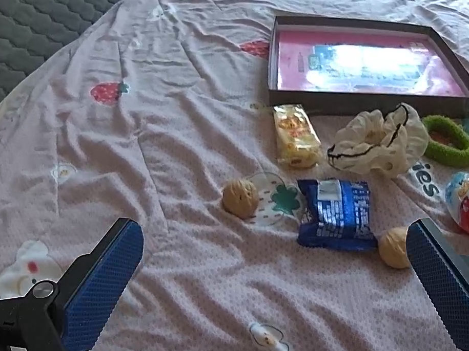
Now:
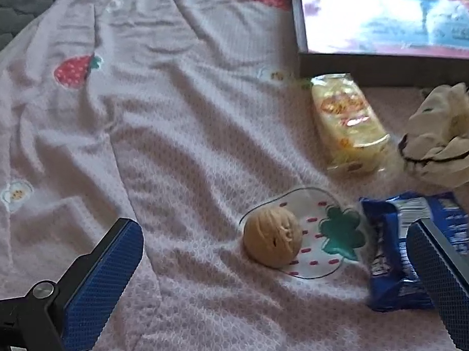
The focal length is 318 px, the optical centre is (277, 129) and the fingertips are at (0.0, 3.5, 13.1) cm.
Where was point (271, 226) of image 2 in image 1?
[239, 187]
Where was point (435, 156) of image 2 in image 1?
[345, 153]
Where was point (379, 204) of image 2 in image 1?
[307, 181]
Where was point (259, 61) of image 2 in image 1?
[242, 95]
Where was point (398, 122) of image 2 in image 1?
[332, 136]
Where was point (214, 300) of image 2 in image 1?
[201, 233]
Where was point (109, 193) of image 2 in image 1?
[138, 169]
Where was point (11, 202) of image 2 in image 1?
[58, 177]
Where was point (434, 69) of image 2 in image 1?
[371, 102]
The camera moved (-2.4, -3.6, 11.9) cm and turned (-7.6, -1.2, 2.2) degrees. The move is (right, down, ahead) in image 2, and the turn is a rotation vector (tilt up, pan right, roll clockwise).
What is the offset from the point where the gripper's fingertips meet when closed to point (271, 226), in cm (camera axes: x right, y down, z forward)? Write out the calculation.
Match in image 1: (239, 187)
Lens distortion: small
With the camera's turn undone = (239, 187) rotated by (7.6, 1.2, -2.2) degrees = (248, 145)
Disparity in y = 145 - 226 = -81 px
Pixels from centre = 145 - 129 = 16 px
Depth = (focal length × move down - pixels from centre × move ahead) / disparity = (318 × (-3.6) - 16 × 11.9) / (-81) = (-1144.8 - 190.4) / (-81) = -1335.2 / (-81) = 16.5 cm
Right of the camera = (x - centre x) × depth / focal length = (271 - 277) × 16.5 / 318 = -0.3 cm
Down from the camera = (y - centre y) × depth / focal length = (226 - 129) × 16.5 / 318 = 5.0 cm
From the fingertips = (right, down, depth) - fingertips = (-0.3, 5.0, 16.5) - (0.0, 3.5, 13.1) = (-0.3, 1.5, 3.4) cm
Would closing now pinch that exact spot? no
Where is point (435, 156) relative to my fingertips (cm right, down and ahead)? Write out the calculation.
Match in image 1: (345, 153)
Lens distortion: too large to triangulate
Depth by eye ≈ 17.3 cm
Right of the camera ≈ 9.4 cm
Down from the camera ≈ 1.6 cm
From the fingertips = (right, down, depth) - fingertips = (9.4, 1.6, 17.3) - (0.0, 3.5, 13.1) = (9.4, -1.9, 4.2) cm
Would closing now pinch that exact spot? no
